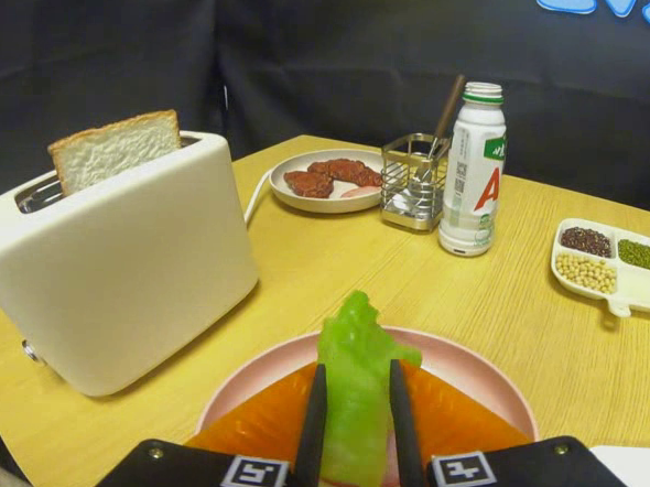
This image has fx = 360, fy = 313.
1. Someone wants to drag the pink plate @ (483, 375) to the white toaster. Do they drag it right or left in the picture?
left
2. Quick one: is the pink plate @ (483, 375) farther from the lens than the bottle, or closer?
closer
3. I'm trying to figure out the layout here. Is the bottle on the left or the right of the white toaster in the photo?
right
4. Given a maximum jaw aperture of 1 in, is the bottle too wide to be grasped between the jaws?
yes
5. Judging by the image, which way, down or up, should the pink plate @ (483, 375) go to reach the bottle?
up
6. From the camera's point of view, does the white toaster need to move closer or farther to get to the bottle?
farther
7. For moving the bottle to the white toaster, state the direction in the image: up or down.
down
